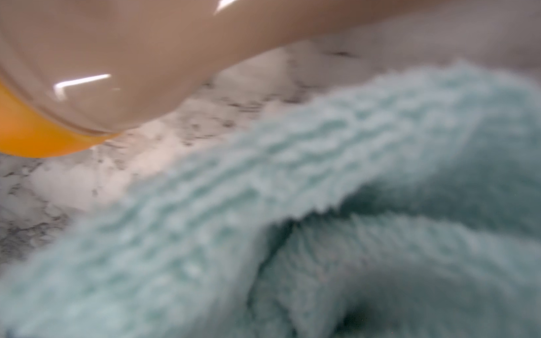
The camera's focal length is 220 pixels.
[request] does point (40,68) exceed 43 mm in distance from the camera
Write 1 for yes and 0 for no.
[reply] 1
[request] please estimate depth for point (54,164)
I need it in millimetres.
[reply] approx. 138 mm
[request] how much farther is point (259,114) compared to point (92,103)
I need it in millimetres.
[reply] approx. 32 mm
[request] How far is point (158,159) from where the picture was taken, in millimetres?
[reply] approx. 123 mm
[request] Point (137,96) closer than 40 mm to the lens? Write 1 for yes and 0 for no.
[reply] 0
